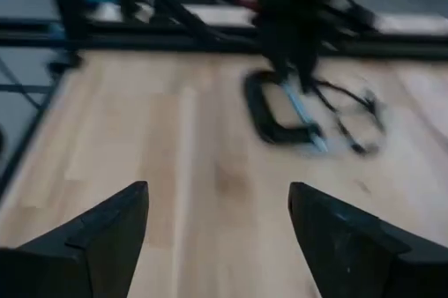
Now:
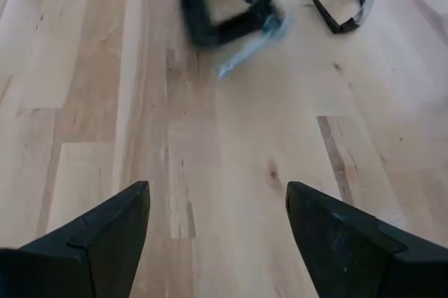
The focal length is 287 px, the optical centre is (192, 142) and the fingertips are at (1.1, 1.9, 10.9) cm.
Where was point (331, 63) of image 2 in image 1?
[356, 180]
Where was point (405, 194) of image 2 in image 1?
out of view
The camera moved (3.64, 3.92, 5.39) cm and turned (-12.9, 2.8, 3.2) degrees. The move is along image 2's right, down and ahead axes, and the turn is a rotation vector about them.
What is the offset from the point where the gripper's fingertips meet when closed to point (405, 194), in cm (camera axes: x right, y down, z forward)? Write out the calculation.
In image 1: out of view, so can't triangulate
Estimated depth ~ 22.4 cm
Right of the camera ~ 16.8 cm
Down from the camera ~ 4.1 cm
Offset = (right, down, depth) - fingertips = (16.8, 4.1, 22.4) - (1.1, 1.9, 10.9) = (15.7, 2.2, 11.5) cm
Between the fingers? no
